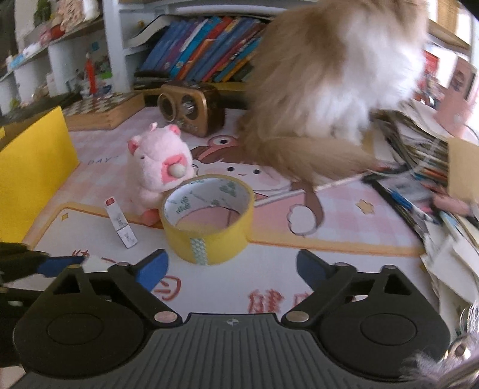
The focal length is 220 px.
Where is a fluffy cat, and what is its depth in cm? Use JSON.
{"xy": [330, 62], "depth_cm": 23.8}
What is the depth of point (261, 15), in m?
0.389
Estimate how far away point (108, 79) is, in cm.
56.3
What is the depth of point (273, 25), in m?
0.285
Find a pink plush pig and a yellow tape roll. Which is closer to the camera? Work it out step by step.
Pink plush pig: pixel (160, 158), depth ≈ 17.8 cm
Yellow tape roll: pixel (207, 191), depth ≈ 23.6 cm
Depths: 17.8 < 23.6
Closer to the camera: pink plush pig
